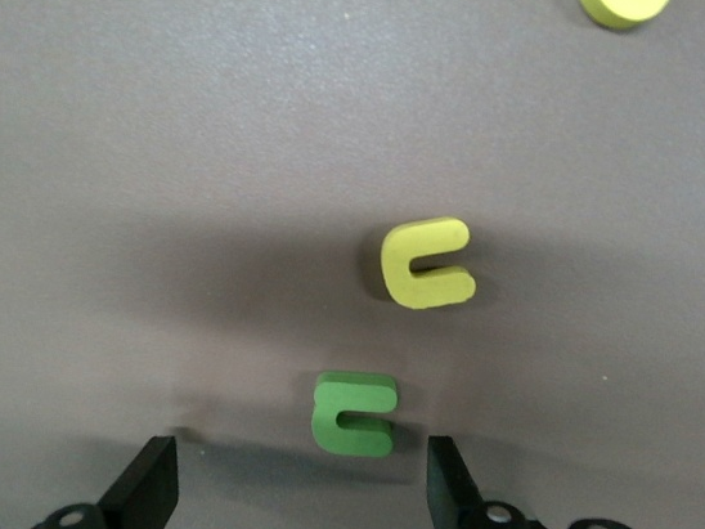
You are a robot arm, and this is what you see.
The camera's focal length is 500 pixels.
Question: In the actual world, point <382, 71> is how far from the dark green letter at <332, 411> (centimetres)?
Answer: ~9.5 cm.

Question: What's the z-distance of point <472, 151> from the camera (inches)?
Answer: ~5.4 in.

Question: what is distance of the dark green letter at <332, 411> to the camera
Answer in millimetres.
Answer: ~144 mm.

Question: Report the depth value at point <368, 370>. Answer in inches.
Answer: ~5.9 in.

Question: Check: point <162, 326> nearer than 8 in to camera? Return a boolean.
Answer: True

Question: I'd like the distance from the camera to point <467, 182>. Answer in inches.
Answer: ~5.4 in.

